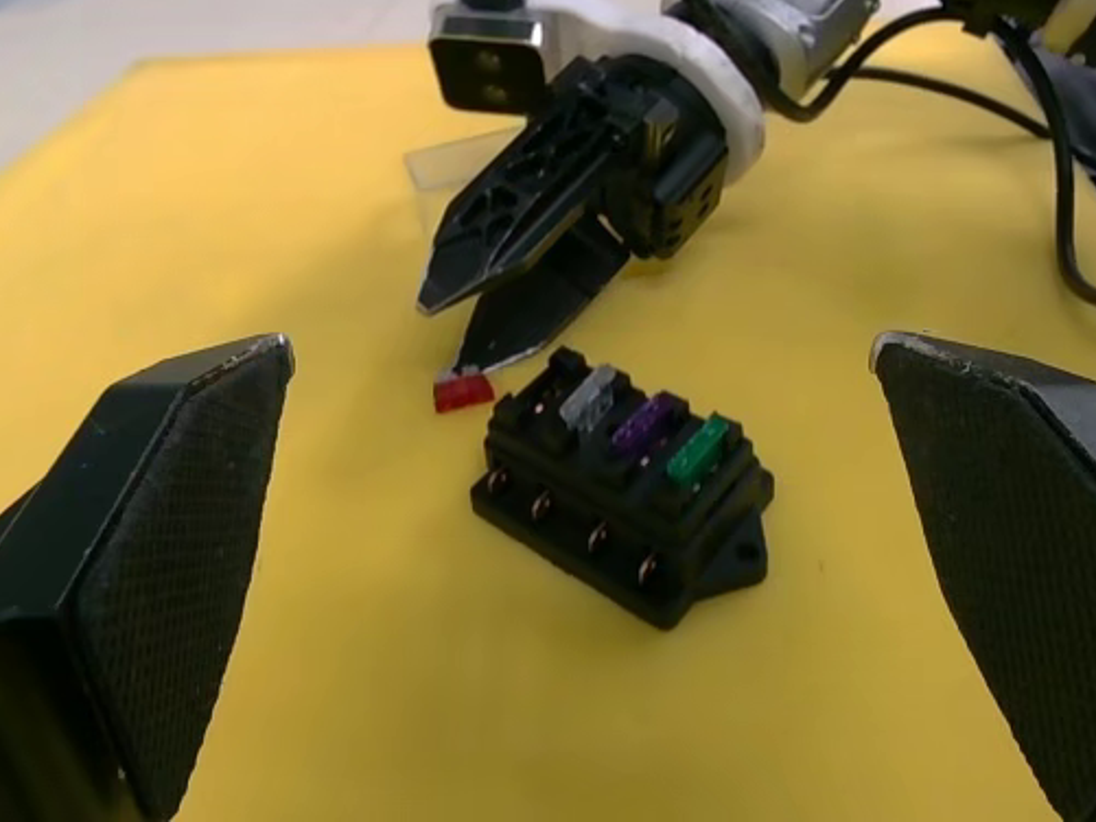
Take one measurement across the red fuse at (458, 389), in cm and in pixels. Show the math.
Real span ~ 1.5 cm
Opposite edges: (434, 395), (488, 383)
Span in pixels = sqrt((488 - 434)**2 + (395 - 383)**2) = 55 px
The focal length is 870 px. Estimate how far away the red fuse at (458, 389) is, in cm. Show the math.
Depth = focal length * real span / span in pixels = 870 * 1.5 / 55 = 23.7 cm
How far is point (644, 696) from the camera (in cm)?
16.9
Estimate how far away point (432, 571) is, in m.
0.201
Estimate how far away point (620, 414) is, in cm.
19.8
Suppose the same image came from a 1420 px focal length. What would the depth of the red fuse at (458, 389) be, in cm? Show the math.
Depth = focal length * real span / span in pixels = 1420 * 1.5 / 55 = 38.7 cm
